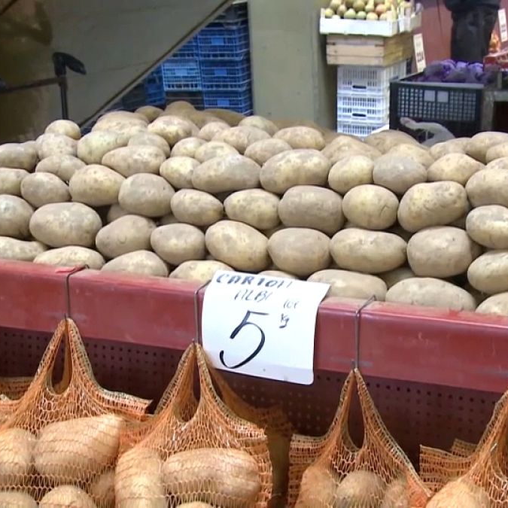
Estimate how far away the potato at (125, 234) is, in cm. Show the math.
Opposite edges: (95, 242), (156, 227)
Actual size ≈ 16.2 cm
Size in the image = √((156 − 95)² + (242 − 227)²) = 63 px
Focal length ≈ 850 px
Distance = focal length × actual size / size in the image = 850 × 16.2 / 63 = 218.6 cm
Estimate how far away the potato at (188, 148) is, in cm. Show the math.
Opposite edges: (170, 156), (206, 141)
Actual size ≈ 11.0 cm
Size in the image = √((206 − 170)² + (156 − 141)²) = 39 px
Distance = focal length × actual size / size in the image = 850 × 11.0 / 39 = 239.7 cm
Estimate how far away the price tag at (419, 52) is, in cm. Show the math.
Opposite edges: (417, 33), (420, 71)
Actual size ≈ 36.0 cm
Size in the image = √((420 − 417)² + (71 − 33)²) = 38 px
Distance = focal length × actual size / size in the image = 850 × 36.0 / 38 = 805.3 cm
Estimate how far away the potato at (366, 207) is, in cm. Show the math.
Opposite edges: (341, 207), (398, 207)
Actual size ≈ 13.7 cm
Size in the image = 398 − 341 = 57 px
Distance = focal length × actual size / size in the image = 850 × 13.7 / 57 = 204.3 cm
